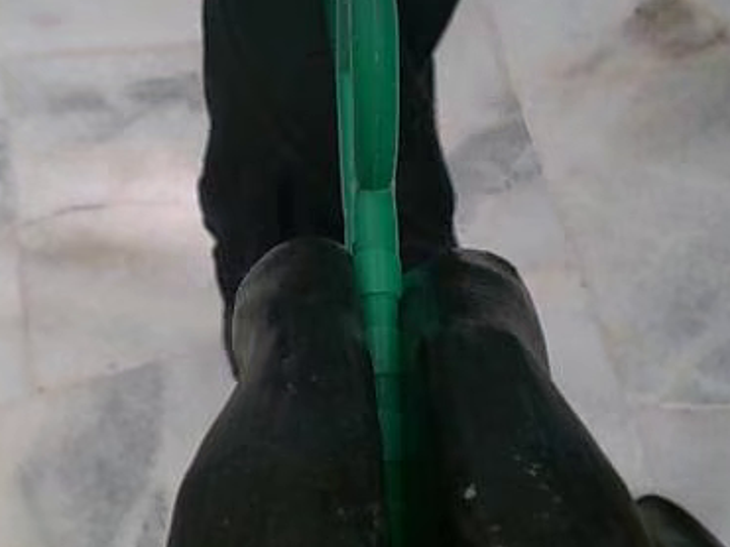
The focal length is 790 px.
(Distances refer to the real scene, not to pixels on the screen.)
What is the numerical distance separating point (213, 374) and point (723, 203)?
0.561 metres

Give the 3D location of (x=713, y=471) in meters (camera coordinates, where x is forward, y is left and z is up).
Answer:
(0.749, -0.318, -0.181)

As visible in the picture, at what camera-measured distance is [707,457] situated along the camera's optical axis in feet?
2.473

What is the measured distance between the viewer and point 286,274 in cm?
8.4

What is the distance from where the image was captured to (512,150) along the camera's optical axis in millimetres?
881

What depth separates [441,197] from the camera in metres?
0.186

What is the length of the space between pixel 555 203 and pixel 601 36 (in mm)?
228

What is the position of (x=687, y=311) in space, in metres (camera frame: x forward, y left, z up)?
(0.810, -0.319, -0.038)

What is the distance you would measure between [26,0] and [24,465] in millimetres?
561

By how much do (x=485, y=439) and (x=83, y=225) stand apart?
32.70 inches

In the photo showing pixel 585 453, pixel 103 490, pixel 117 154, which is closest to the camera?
pixel 585 453

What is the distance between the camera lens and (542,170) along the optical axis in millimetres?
872

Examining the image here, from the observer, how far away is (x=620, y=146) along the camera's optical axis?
88.4cm

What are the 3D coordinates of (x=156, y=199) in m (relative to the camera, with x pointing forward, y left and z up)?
(0.844, 0.227, 0.079)

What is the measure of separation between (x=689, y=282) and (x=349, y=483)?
82.9cm

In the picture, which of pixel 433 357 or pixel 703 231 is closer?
pixel 433 357

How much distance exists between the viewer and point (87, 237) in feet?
2.711

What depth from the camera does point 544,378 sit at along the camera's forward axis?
72mm

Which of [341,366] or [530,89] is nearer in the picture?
[341,366]

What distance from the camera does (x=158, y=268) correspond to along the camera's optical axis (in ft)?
2.674

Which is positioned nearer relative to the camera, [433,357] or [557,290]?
[433,357]

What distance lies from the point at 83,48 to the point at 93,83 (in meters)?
0.054

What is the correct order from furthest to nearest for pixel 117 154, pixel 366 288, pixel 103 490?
pixel 117 154, pixel 103 490, pixel 366 288
